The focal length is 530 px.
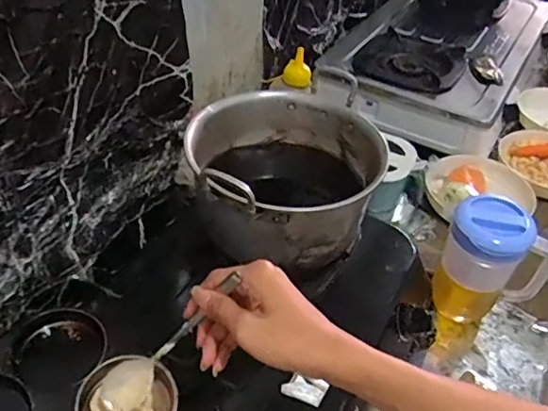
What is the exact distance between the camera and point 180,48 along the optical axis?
66.2 cm

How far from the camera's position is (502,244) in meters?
0.660

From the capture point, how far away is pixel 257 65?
0.922 metres

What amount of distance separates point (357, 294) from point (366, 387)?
1.286 feet

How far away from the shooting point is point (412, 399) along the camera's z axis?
14.47 inches

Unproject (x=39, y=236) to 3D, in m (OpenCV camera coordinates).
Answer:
(-0.261, 0.034, 0.592)

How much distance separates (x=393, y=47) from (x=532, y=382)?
0.706 metres

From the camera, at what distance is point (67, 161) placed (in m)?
0.593

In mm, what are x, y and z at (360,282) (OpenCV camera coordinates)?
(124, 110, 762)

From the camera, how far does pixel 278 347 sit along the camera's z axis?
1.265 feet

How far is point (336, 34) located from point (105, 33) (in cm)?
68.5

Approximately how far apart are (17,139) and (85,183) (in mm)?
112

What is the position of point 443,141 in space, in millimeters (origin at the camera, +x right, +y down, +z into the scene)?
(319, -120, 999)

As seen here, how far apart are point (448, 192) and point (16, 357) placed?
692mm

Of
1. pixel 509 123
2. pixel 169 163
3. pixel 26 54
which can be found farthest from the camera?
pixel 509 123

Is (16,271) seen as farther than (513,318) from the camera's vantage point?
No

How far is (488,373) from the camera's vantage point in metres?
0.719

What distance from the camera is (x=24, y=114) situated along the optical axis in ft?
1.713

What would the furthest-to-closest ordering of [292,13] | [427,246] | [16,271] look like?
[292,13]
[427,246]
[16,271]

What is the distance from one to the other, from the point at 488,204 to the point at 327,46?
0.590 meters

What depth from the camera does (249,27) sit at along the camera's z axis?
852 mm

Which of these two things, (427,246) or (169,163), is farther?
(427,246)

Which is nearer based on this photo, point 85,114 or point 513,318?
point 85,114
